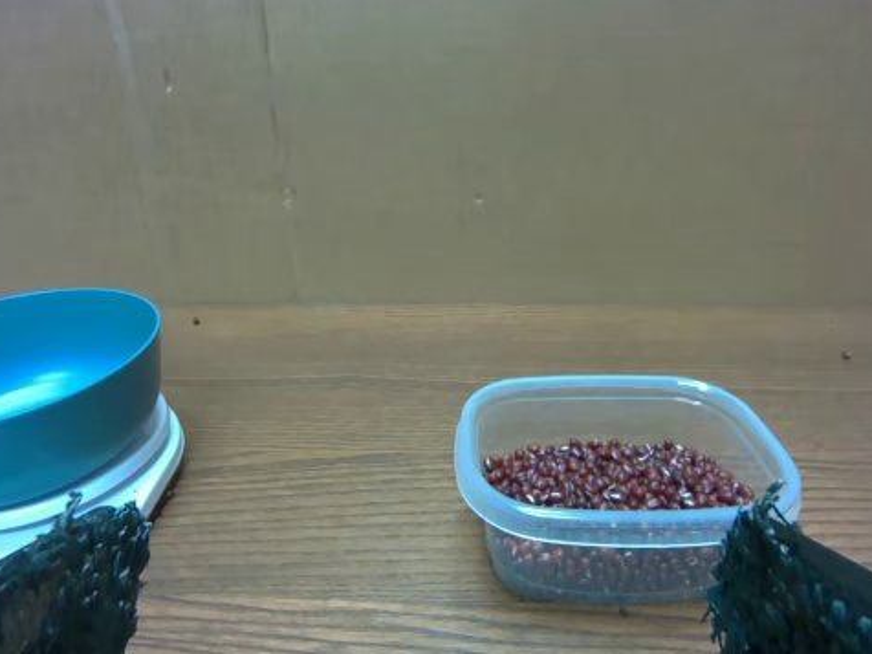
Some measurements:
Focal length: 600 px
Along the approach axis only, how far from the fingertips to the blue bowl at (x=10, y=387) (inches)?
10.5
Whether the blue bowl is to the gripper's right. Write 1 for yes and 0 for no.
0
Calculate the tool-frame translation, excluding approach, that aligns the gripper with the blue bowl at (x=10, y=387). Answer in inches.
left by 11.3, down by 5.2
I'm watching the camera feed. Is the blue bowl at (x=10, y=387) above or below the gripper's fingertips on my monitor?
above
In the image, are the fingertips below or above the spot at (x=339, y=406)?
below
